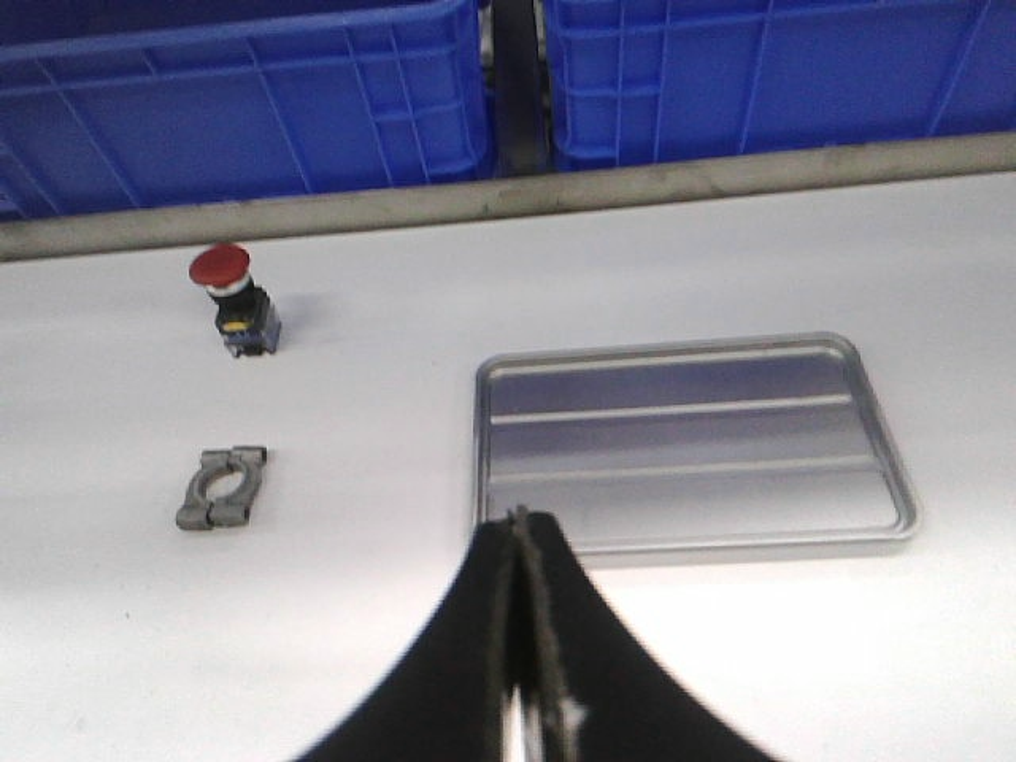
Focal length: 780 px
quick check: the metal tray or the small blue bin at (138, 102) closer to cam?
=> The metal tray.
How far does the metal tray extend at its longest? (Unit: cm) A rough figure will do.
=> 23 centimetres.
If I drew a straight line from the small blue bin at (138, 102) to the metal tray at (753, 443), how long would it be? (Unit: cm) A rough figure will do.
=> 46 centimetres.
